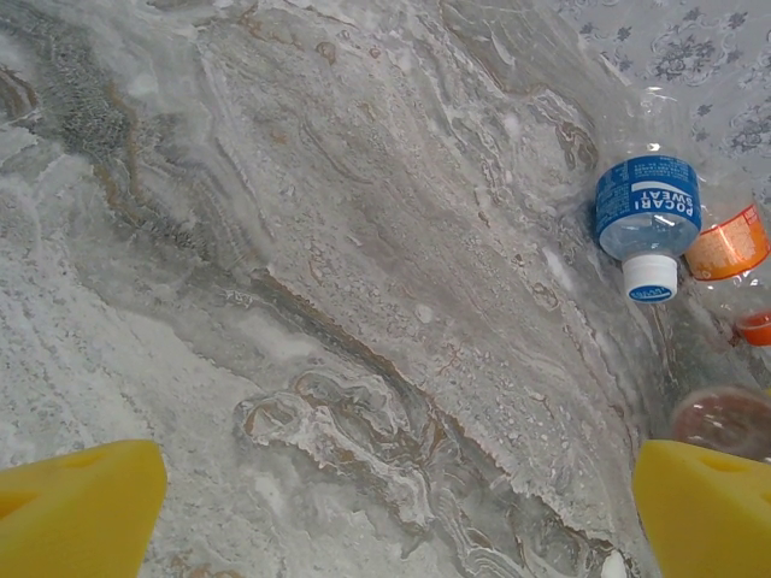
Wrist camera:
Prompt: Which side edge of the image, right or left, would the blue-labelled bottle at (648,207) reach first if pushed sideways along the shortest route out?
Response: right

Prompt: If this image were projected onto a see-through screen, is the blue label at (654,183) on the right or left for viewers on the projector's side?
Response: right

